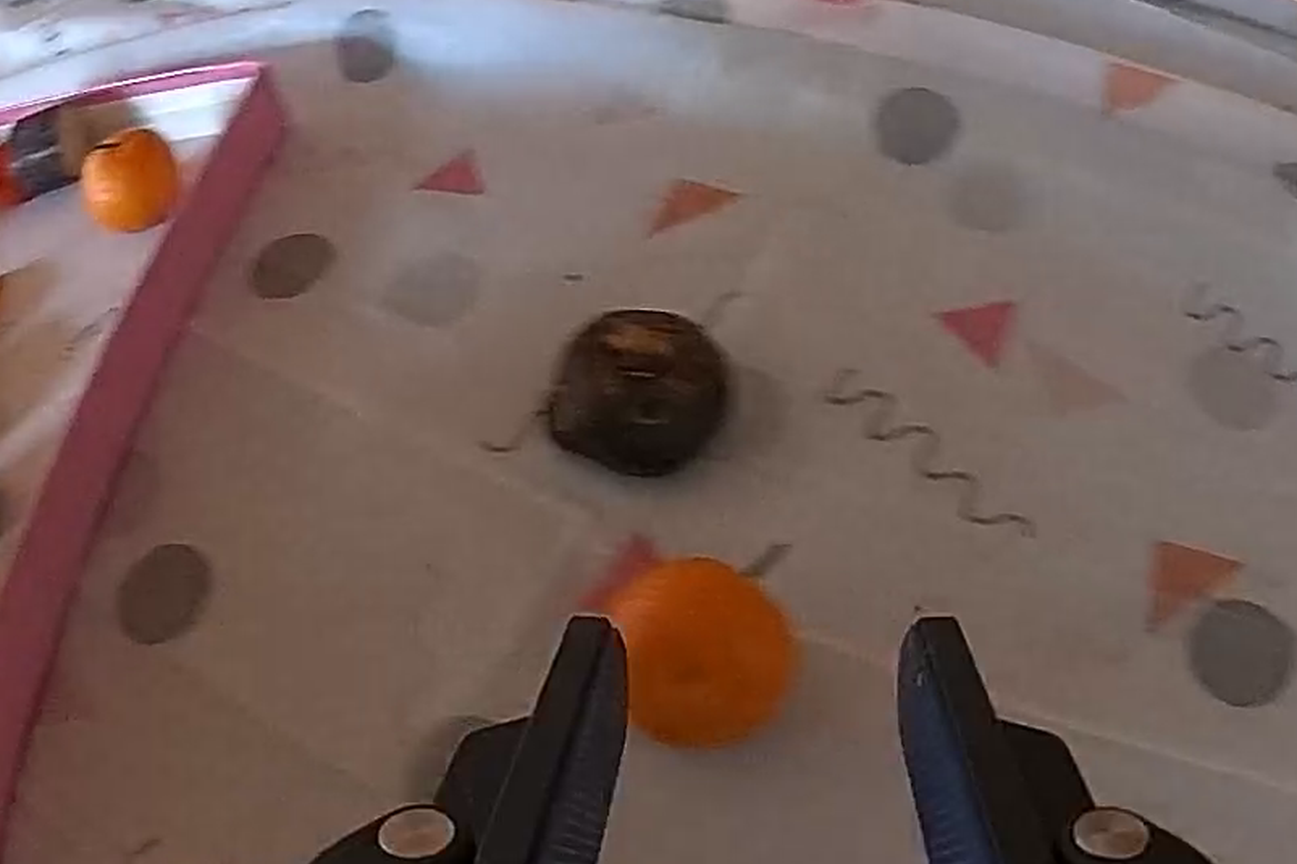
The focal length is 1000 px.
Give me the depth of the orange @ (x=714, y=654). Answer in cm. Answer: 19.8 cm
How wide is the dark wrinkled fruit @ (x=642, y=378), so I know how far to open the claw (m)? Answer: 0.045 m
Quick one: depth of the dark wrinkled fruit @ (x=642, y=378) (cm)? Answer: 25.3 cm
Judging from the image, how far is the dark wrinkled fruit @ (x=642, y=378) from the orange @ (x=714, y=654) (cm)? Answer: 8.1 cm
